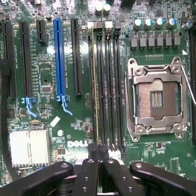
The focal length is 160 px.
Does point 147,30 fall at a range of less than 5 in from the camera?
nope

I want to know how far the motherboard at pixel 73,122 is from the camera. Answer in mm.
198 mm

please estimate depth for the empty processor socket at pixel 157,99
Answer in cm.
20.2 cm

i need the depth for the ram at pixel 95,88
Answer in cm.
19.8 cm

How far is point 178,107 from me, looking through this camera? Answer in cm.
20.4 cm

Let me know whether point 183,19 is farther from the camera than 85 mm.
yep

